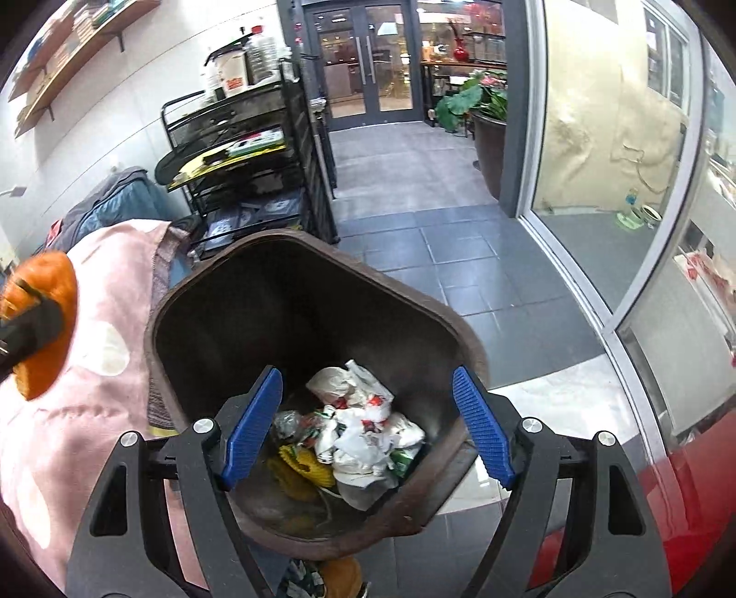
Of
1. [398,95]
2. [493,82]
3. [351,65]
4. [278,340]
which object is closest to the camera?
[278,340]

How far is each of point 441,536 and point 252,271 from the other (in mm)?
754

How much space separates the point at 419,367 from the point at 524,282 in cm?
100.3

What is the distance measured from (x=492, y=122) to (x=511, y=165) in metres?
0.40

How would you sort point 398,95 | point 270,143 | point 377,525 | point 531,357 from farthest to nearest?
point 398,95 → point 531,357 → point 270,143 → point 377,525

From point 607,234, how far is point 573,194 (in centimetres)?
30.0

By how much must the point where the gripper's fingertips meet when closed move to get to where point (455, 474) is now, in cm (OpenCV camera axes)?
(4.9, 6.7, 0.8)

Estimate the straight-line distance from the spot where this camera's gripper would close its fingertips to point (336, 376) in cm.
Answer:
29.9

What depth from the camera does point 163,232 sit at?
1.283 ft

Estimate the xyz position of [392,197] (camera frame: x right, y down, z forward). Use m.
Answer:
(0.162, -0.713, 1.932)

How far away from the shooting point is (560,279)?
3.406ft

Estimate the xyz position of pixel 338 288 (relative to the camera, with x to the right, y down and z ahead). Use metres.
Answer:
(-0.032, -0.009, 0.293)

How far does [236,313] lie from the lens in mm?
326

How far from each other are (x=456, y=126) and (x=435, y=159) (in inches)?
31.86

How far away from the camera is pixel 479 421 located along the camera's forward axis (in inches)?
3.28

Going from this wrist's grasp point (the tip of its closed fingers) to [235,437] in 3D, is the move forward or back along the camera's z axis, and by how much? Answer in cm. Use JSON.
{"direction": "back", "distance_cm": 6.1}

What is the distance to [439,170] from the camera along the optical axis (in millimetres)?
2225

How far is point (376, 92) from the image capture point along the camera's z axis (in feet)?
10.87

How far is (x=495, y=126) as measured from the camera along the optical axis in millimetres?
1353

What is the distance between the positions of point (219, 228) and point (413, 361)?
2.322 ft

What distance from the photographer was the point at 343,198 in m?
2.01

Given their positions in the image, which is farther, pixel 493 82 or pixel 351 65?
pixel 351 65

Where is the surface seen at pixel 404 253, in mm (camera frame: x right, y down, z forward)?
(163, -205, 1298)

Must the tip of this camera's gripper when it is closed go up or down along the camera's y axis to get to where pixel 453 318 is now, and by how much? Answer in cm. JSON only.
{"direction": "up", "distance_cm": 2.1}

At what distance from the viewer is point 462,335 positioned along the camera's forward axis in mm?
195

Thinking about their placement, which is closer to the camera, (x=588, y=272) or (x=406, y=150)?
(x=588, y=272)
